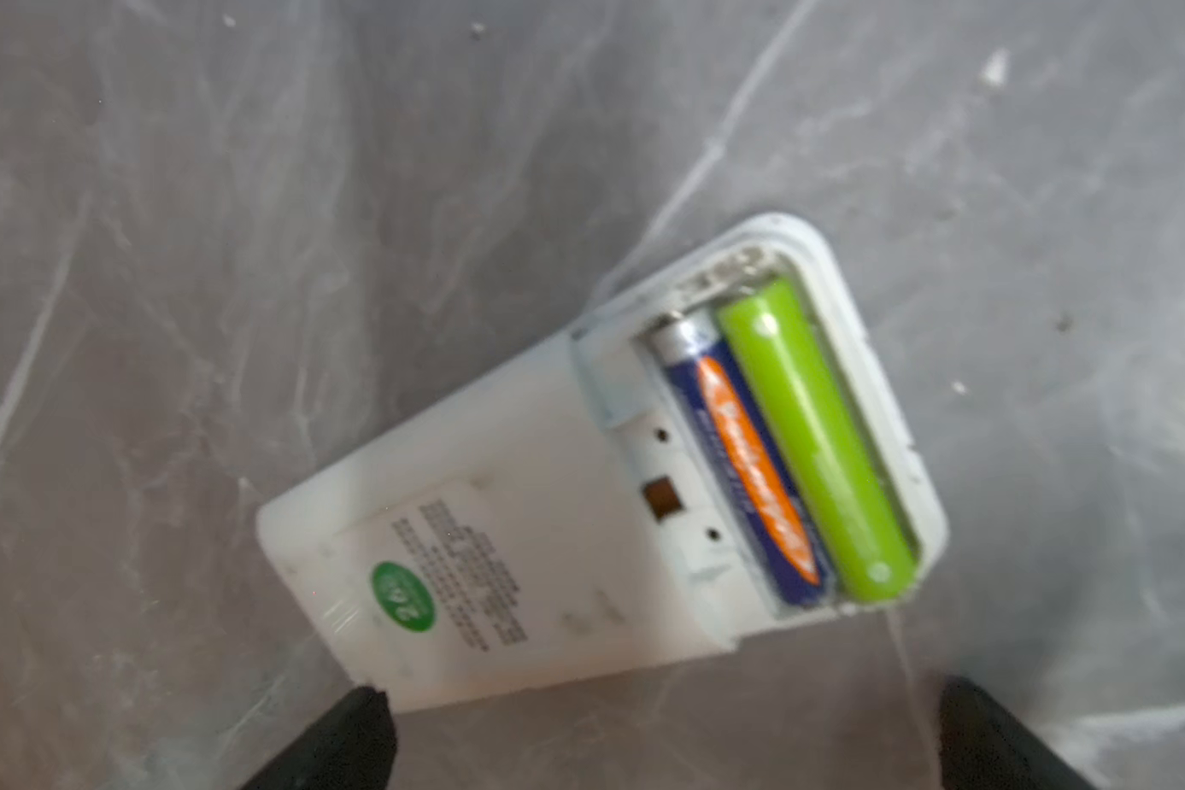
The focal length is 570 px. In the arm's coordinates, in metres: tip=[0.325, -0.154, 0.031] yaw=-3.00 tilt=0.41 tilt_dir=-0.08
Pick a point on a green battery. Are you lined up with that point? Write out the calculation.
Green battery: pixel (775, 343)
Going straight down, the gripper lands at: (700, 637)
Gap right in the picture ≈ 0.014 m
Gap up in the picture ≈ 0.061 m
Picture right, in the arm's axes = (cos(yaw), sin(yaw)) = (cos(-3.00), sin(-3.00)) = (-0.990, -0.141)
Picture up, in the arm's axes = (-sin(yaw), cos(yaw)) = (0.141, -0.990)
Move = gap right * picture right + gap up * picture up = 0.014 * (-0.990, -0.141) + 0.061 * (0.141, -0.990) = (-0.005, -0.062) m
New position = tip + move = (0.325, -0.154) + (-0.005, -0.062) = (0.320, -0.216) m
Length of the move = sqrt((-0.005)^2 + (-0.062)^2) = 0.062 m
Lined up (within 0.02 m)? 0.062 >= 0.02, so no
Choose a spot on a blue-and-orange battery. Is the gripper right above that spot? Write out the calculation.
Blue-and-orange battery: pixel (689, 347)
Going straight down, the gripper lands at: (700, 637)
Gap right in the picture ≈ 0.002 m
Gap up in the picture ≈ 0.059 m
Picture right, in the arm's axes = (cos(yaw), sin(yaw)) = (cos(-3.00), sin(-3.00)) = (-0.990, -0.141)
Picture up, in the arm's axes = (-sin(yaw), cos(yaw)) = (0.141, -0.990)
Move = gap right * picture right + gap up * picture up = 0.002 * (-0.990, -0.141) + 0.059 * (0.141, -0.990) = (0.006, -0.059) m
New position = tip + move = (0.325, -0.154) + (0.006, -0.059) = (0.331, -0.213) m
Length of the move = sqrt(0.006^2 + (-0.059)^2) = 0.059 m
Lined up (within 0.02 m)? 0.059 >= 0.02, so no
